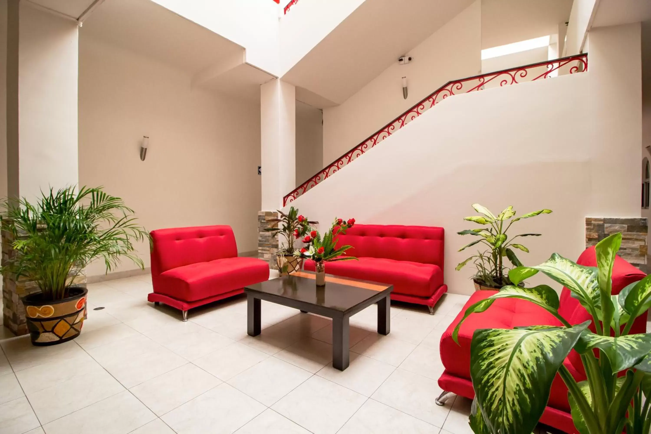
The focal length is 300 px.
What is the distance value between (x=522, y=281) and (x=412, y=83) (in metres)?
4.61

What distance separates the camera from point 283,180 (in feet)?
20.0

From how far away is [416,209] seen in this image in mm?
4621

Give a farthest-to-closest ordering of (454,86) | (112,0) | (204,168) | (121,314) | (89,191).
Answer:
(204,168)
(454,86)
(112,0)
(121,314)
(89,191)

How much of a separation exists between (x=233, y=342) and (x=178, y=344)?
491 millimetres

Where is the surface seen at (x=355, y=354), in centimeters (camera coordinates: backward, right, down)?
(-256, 25, 116)

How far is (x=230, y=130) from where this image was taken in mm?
7082

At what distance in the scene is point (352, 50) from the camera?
584cm

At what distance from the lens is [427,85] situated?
6328 millimetres

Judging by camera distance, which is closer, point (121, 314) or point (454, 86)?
point (121, 314)

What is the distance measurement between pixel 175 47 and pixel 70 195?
3.65 m

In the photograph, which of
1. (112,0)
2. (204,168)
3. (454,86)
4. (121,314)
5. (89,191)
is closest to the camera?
(89,191)

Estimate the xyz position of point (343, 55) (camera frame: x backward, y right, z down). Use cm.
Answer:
(-587, 34, -313)

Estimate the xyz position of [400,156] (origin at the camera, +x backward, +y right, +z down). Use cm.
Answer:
(-473, 117, -94)

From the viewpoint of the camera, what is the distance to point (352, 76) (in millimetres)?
6613

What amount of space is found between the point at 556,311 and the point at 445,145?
12.1 ft

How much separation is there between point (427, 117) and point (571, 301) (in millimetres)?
3338

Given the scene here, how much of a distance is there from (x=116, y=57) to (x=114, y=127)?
3.90 ft

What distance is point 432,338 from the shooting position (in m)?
2.85

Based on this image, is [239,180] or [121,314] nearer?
[121,314]

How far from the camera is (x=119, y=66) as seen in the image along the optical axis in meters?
5.15

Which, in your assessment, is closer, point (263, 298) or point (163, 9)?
point (263, 298)

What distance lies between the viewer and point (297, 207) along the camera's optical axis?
593 centimetres
